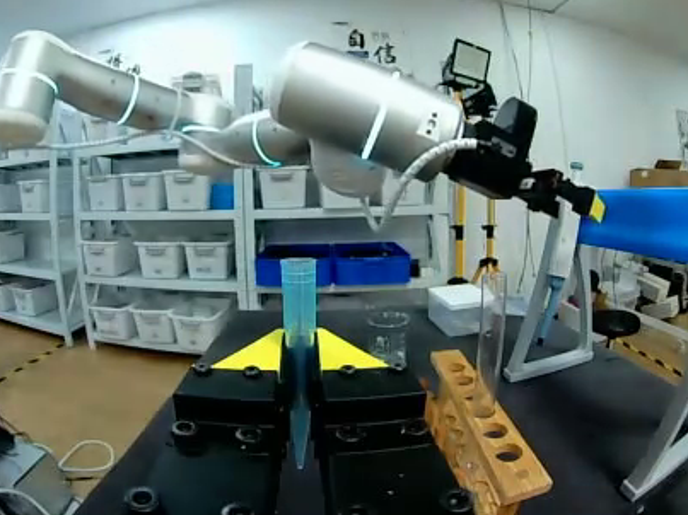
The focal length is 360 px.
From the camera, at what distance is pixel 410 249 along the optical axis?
2526 mm

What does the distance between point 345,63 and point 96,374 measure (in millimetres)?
2237

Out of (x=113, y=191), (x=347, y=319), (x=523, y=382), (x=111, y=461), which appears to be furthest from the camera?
(x=113, y=191)

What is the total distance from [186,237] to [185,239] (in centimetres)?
1.8

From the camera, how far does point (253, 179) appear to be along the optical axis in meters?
1.959

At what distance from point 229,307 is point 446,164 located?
2086 mm

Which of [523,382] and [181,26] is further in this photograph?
[181,26]

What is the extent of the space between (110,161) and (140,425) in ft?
6.478

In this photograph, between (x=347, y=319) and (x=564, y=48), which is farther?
(x=564, y=48)

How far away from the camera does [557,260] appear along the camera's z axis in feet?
1.270

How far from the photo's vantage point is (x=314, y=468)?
322 mm

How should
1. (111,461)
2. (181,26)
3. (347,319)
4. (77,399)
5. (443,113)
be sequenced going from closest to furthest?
(443,113)
(347,319)
(111,461)
(77,399)
(181,26)

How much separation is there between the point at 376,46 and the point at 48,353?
10.629 feet

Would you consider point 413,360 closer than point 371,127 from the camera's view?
No

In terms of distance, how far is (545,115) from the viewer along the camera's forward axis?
2.431 metres

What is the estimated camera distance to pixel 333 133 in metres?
0.334

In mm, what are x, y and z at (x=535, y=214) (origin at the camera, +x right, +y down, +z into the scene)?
(1495, -283, 2510)

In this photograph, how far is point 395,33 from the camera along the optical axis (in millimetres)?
2273

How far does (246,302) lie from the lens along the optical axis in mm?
2009

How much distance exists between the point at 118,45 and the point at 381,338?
3116mm

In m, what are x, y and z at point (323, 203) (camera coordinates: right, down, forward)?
(-0.108, -0.286, 1.900)

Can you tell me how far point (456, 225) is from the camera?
1868 mm

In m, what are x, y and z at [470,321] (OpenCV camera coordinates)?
(0.241, 0.127, 0.653)
